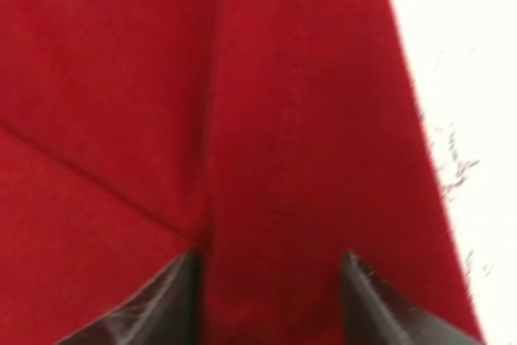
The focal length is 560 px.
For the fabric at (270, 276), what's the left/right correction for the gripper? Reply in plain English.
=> Lining my fingers up with the fabric at (270, 276) takes a sideways move of 0.1 centimeters to the right.
